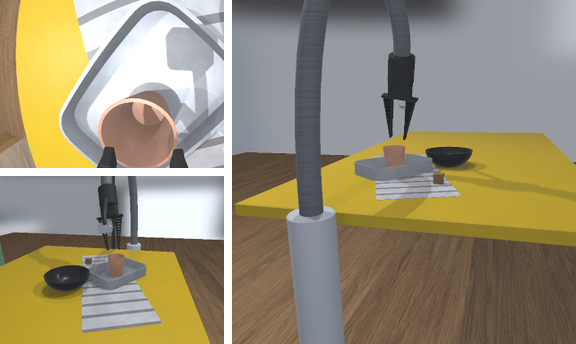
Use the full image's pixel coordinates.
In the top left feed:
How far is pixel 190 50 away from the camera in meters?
0.161

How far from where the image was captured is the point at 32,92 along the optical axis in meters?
0.272

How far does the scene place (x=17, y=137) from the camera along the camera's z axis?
1722mm

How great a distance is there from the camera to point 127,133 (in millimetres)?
168

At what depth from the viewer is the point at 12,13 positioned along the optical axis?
140.6 cm

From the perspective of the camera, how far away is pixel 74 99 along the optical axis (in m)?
0.204

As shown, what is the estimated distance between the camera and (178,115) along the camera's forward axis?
17.9cm

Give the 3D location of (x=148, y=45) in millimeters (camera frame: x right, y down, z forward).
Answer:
(42, -46, 179)

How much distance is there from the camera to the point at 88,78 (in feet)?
0.636

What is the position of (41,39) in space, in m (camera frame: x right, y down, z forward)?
(-0.124, -0.078, 0.244)

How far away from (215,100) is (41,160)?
0.366 m
